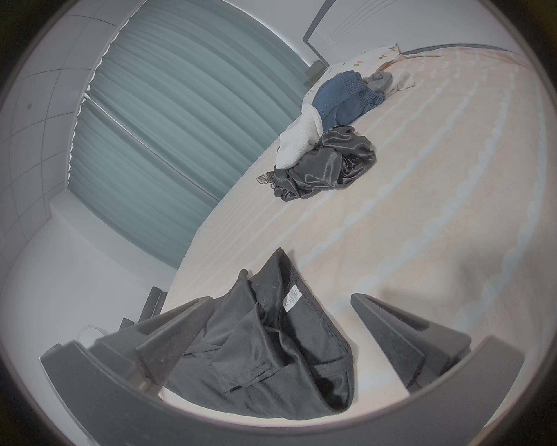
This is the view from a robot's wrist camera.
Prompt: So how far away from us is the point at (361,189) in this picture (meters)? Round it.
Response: 0.19m

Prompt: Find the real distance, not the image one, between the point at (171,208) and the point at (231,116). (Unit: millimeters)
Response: 1315mm

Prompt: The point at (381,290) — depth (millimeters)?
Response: 111mm

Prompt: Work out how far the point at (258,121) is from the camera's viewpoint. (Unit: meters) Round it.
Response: 1.29m

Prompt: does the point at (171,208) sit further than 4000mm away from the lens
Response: no

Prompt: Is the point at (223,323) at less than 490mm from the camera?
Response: yes

